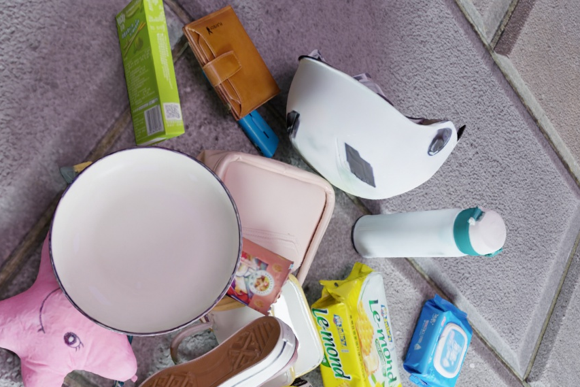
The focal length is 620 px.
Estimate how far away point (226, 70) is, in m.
0.777
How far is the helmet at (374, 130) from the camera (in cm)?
82.5
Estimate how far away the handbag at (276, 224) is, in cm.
79.9
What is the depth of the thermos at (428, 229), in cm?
87.1
